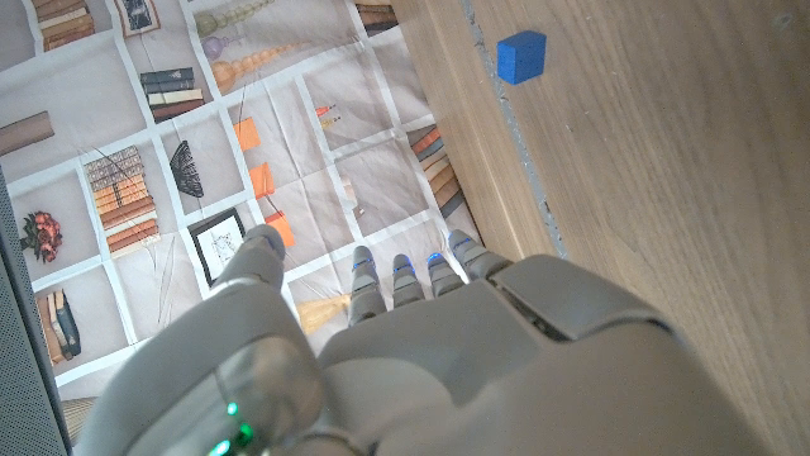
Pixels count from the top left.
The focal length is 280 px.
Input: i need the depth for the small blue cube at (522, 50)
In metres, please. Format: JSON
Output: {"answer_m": 0.207}
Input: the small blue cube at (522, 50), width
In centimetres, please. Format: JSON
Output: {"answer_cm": 3.4}
